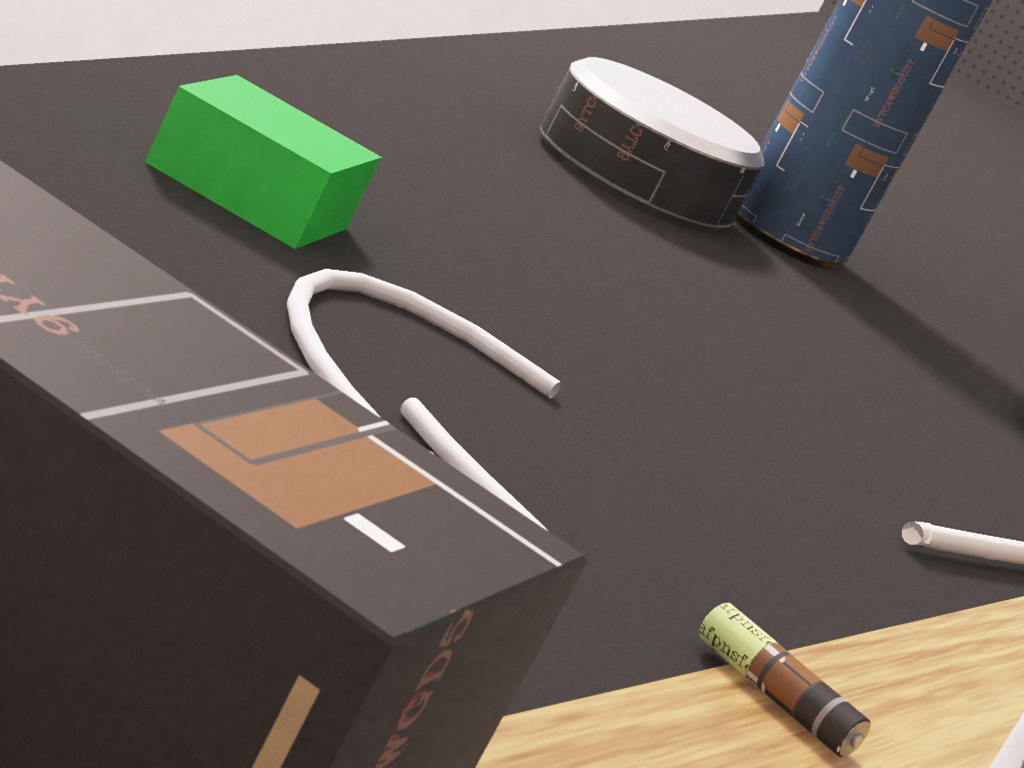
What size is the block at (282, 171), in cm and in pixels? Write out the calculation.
True size ≈ 6.4 cm
Edge pixels: (169, 107), (354, 212)
Size in the image = √((354 − 169)² + (212 − 107)²) = 213 px
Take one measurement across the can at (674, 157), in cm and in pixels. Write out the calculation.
True size ≈ 8.3 cm
Edge pixels: (554, 97), (747, 194)
Size in the image = √((747 − 554)² + (194 − 97)²) = 216 px
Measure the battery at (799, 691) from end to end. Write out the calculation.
True size ≈ 4.6 cm
Edge pixels: (708, 614), (860, 743)
Size in the image = √((860 − 708)² + (743 − 614)²) = 199 px
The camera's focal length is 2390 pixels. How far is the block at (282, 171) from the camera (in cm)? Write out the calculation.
Depth = focal length × true size ÷ size in the image = 2390 × 6.4 ÷ 213 = 71.8 cm
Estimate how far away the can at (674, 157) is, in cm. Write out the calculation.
Depth = focal length × true size ÷ size in the image = 2390 × 8.3 ÷ 216 = 91.8 cm
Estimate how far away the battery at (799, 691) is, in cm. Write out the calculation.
Depth = focal length × true size ÷ size in the image = 2390 × 4.6 ÷ 199 = 55.2 cm
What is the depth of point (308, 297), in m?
0.623
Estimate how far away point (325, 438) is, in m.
0.354
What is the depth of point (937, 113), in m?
1.537
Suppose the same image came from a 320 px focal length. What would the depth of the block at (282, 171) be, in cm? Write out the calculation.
Depth = focal length × true size ÷ size in the image = 320 × 6.4 ÷ 213 = 9.6 cm
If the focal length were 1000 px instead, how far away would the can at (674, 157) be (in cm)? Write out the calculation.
Depth = focal length × true size ÷ size in the image = 1000 × 8.3 ÷ 216 = 38.4 cm
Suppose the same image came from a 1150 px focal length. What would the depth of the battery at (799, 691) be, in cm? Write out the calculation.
Depth = focal length × true size ÷ size in the image = 1150 × 4.6 ÷ 199 = 26.6 cm
